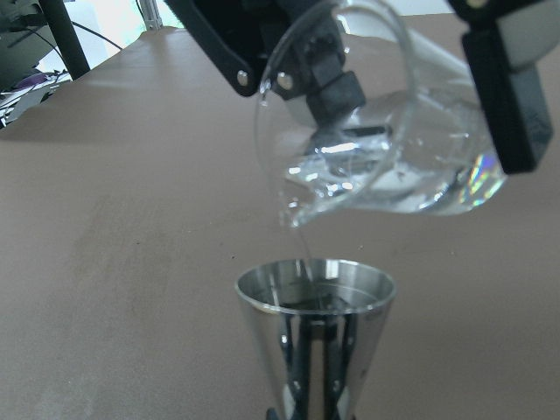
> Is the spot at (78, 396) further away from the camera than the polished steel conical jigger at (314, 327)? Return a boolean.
True
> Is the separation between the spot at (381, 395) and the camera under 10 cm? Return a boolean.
False
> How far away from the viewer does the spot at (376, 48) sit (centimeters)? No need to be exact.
11 cm from the camera.
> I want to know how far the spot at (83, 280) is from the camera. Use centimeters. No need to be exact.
Estimated at 34 cm.
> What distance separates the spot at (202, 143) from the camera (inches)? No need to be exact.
Its depth is about 20 in.
